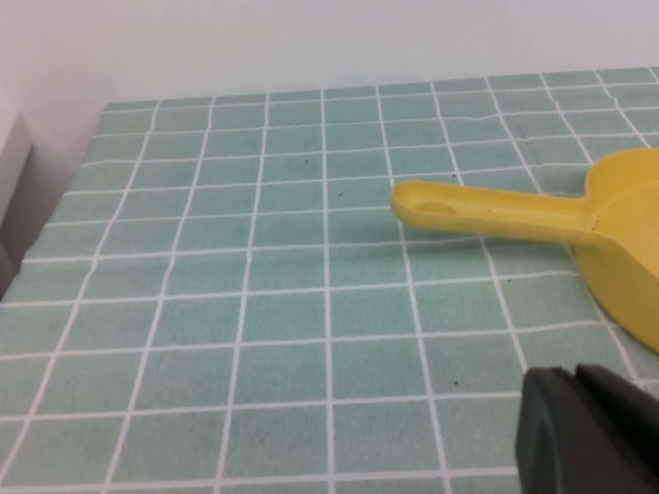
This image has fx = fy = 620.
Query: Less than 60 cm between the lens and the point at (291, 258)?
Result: Yes
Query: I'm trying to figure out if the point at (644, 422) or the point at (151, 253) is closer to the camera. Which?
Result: point at (644, 422)
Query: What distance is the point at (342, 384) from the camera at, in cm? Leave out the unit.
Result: 33
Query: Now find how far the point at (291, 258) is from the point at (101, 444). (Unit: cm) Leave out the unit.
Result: 16
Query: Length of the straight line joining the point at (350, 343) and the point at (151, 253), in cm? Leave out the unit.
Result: 16
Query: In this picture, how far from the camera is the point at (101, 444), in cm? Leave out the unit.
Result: 31
